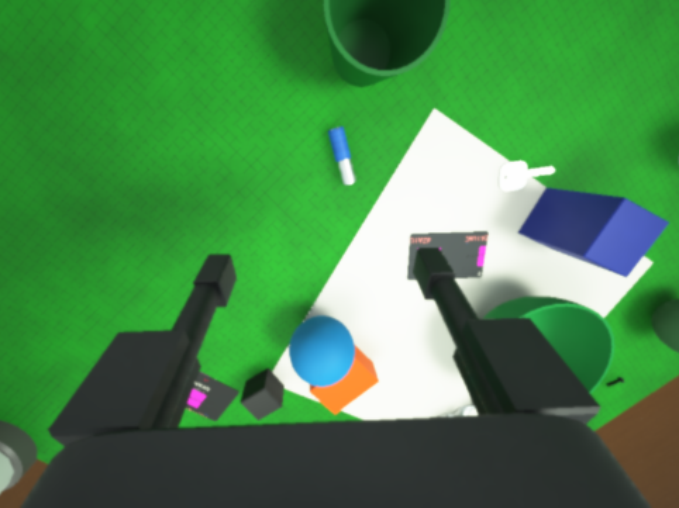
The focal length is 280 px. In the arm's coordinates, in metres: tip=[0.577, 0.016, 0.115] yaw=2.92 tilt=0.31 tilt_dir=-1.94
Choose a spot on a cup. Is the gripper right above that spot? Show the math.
Cup: at (383, 20)
Where the gripper would land: (315, 205)
Gap right in the picture ≈ 0.060 m
Gap up in the picture ≈ 0.151 m
Picture right, in the arm's axes = (cos(yaw), sin(yaw)) = (cos(2.92), sin(2.92)) = (-0.976, 0.220)
Picture up, in the arm's axes = (-sin(yaw), cos(yaw)) = (-0.220, -0.976)
Move = gap right × picture right + gap up × picture up = 0.060 × (-0.976, 0.220) + 0.151 × (-0.220, -0.976) = (-0.092, -0.134) m
Goal = tip + move = (0.577, 0.016) + (-0.092, -0.134) = (0.485, -0.118) m
Distance to move = √((-0.092)² + (-0.134)²) = 0.163 m
Lined up (within 0.02 m)? 0.163 ≥ 0.02, so no
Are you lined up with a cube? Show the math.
Cube: at (262, 394)
Where the gripper would land: (315, 205)
Gap right in the picture ≈ -0.063 m
Gap up in the picture ≈ -0.194 m
Picture right, in the arm's axes = (cos(yaw), sin(yaw)) = (cos(2.92), sin(2.92)) = (-0.976, 0.220)
Picture up, in the arm's axes = (-sin(yaw), cos(yaw)) = (-0.220, -0.976)
Move = gap right × picture right + gap up × picture up = -0.063 × (-0.976, 0.220) + (-0.194) × (-0.220, -0.976) = (0.104, 0.175) m
Goal = tip + move = (0.577, 0.016) + (0.104, 0.175) = (0.681, 0.191) m
Distance to move = √(0.104² + 0.175²) = 0.204 m
Lined up (within 0.02 m)? 0.204 ≥ 0.02, so no
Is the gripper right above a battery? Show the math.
Battery: at (343, 155)
Where the gripper would land: (315, 205)
Gap right in the picture ≈ 0.026 m
Gap up in the picture ≈ 0.047 m
Picture right, in the arm's axes = (cos(yaw), sin(yaw)) = (cos(2.92), sin(2.92)) = (-0.976, 0.220)
Picture up, in the arm's axes = (-sin(yaw), cos(yaw)) = (-0.220, -0.976)
Move = gap right × picture right + gap up × picture up = 0.026 × (-0.976, 0.220) + 0.047 × (-0.220, -0.976) = (-0.036, -0.040) m
Goal = tip + move = (0.577, 0.016) + (-0.036, -0.040) = (0.541, -0.024) m
Distance to move = √((-0.036)² + (-0.040)²) = 0.054 m
Lined up (within 0.02 m)? 0.054 ≥ 0.02, so no
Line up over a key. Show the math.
Key: at (517, 175)
Where the gripper would land: (315, 205)
Gap right in the picture ≈ 0.203 m
Gap up in the picture ≈ 0.024 m
Picture right, in the arm's axes = (cos(yaw), sin(yaw)) = (cos(2.92), sin(2.92)) = (-0.976, 0.220)
Picture up, in the arm's axes = (-sin(yaw), cos(yaw)) = (-0.220, -0.976)
Move = gap right × picture right + gap up × picture up = 0.203 × (-0.976, 0.220) + 0.024 × (-0.220, -0.976) = (-0.203, 0.021) m
Goal = tip + move = (0.577, 0.016) + (-0.203, 0.021) = (0.374, 0.037) m
Distance to move = √((-0.203)² + 0.021²) = 0.204 m
Lined up already (within 0.02 m)? 0.204 ≥ 0.02, so no
